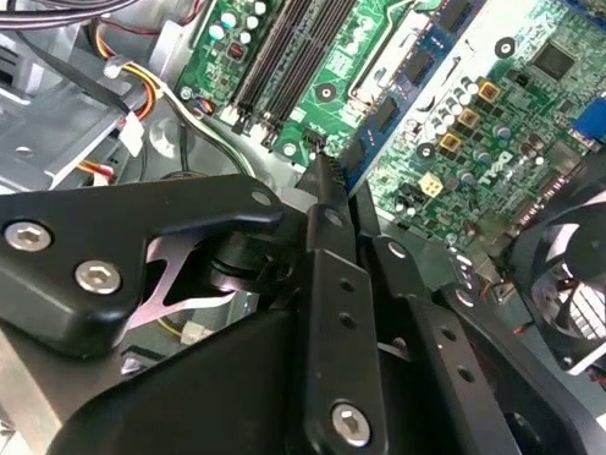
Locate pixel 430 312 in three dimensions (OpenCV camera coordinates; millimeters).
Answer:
(27, 18, 102)

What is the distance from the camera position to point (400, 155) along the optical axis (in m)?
0.313

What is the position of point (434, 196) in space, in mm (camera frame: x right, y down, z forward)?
(88, -21, 326)

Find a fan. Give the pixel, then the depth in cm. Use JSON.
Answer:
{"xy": [605, 263], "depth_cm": 22.2}

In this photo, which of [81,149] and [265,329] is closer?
[265,329]

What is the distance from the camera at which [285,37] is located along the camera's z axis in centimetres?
26.9

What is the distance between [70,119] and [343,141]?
16.0 centimetres

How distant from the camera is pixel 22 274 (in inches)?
2.70

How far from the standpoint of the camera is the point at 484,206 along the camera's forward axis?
33.1 centimetres

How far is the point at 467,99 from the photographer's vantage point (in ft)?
0.935

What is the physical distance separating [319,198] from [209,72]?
0.590ft

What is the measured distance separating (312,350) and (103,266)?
0.117 feet

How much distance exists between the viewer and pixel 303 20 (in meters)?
0.265

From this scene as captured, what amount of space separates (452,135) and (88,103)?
0.676 feet

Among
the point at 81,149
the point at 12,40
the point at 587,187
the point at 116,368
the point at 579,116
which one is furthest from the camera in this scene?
the point at 579,116

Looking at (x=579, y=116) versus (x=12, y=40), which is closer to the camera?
(x=12, y=40)

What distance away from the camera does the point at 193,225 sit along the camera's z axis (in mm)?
97

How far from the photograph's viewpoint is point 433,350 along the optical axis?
9.0cm
